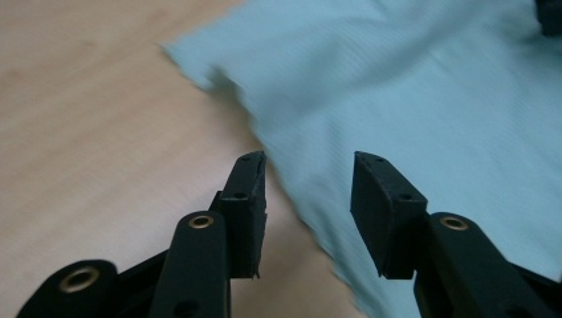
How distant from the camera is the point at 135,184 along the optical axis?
5.27 inches

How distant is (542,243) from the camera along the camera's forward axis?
12.9 cm

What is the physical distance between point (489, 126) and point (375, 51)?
79mm

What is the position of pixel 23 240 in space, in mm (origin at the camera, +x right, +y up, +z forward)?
(-109, -34, 120)

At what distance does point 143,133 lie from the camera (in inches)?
5.80

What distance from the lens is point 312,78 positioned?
0.554ft

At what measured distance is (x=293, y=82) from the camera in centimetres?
16.7

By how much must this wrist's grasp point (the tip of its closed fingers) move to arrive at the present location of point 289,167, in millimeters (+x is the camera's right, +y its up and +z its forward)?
(-5, 3, 28)

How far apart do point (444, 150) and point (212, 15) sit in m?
0.17

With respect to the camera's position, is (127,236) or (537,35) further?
(537,35)

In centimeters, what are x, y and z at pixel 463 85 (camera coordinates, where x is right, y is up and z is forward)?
(10.9, 4.4, 17.1)

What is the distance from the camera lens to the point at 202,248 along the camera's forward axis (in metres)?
0.06

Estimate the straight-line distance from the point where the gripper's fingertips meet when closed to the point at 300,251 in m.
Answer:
0.03

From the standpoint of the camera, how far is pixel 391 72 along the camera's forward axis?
0.571ft

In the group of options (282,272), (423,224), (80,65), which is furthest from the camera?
(80,65)

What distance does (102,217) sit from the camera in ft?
0.41

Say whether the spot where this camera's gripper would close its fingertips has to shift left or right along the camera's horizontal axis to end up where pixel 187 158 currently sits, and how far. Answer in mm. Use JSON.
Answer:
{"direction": "left", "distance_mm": 56}

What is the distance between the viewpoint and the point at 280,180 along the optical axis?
0.14m

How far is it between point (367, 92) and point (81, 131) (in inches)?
6.11

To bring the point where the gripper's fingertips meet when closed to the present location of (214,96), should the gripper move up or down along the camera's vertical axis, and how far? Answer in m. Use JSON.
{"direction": "up", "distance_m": 0.043}

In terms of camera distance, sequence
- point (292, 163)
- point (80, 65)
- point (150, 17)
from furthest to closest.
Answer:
point (150, 17), point (80, 65), point (292, 163)

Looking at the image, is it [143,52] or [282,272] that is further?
[143,52]

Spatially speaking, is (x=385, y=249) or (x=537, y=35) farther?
(x=537, y=35)

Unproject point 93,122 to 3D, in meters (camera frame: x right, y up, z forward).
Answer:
(-0.098, 0.019, 0.149)

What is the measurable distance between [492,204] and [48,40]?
264mm

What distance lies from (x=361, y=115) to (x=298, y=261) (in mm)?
85

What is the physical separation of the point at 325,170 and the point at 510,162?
98 millimetres
